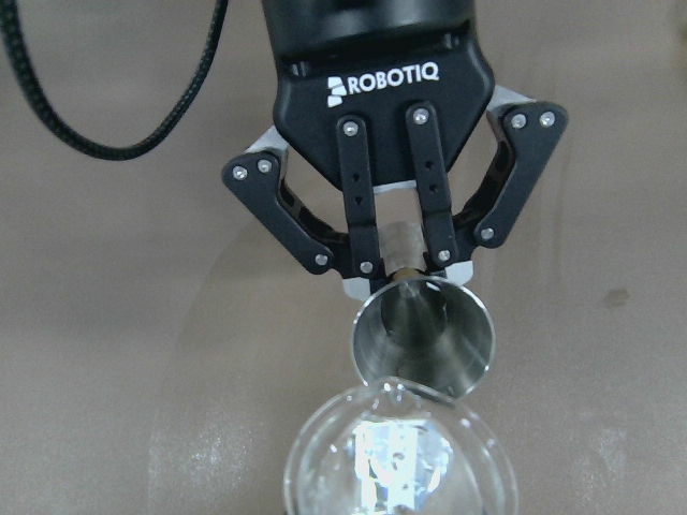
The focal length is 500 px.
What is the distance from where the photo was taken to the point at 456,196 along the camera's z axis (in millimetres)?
356

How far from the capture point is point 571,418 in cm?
33.3

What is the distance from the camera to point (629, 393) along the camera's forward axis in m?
0.333

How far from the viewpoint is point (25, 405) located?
1.167 ft

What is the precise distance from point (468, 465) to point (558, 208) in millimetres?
216

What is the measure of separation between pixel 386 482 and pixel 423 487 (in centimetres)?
1.6

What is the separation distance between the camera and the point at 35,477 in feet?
1.144

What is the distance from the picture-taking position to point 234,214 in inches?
14.34

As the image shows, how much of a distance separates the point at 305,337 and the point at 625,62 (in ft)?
1.005

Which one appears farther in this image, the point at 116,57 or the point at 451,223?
the point at 116,57

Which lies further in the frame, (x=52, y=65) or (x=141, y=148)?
(x=52, y=65)

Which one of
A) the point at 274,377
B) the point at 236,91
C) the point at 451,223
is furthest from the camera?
the point at 236,91

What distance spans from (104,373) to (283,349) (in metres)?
0.130

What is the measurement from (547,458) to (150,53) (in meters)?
0.413

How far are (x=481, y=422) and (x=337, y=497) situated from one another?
169mm

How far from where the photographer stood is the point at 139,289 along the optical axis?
36.1cm

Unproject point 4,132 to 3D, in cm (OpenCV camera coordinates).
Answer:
(-26.4, -9.6, 38.3)

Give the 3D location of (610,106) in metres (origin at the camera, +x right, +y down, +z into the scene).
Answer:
(0.192, -0.108, 0.358)

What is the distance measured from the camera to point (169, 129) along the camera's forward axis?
19.7cm

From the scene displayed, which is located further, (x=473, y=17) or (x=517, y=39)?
(x=517, y=39)

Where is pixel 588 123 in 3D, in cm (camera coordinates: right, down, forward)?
(17.6, -9.5, 35.8)

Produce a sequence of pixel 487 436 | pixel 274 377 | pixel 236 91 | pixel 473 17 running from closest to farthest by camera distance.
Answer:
pixel 473 17 < pixel 487 436 < pixel 274 377 < pixel 236 91

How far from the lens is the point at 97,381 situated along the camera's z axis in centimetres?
35.5
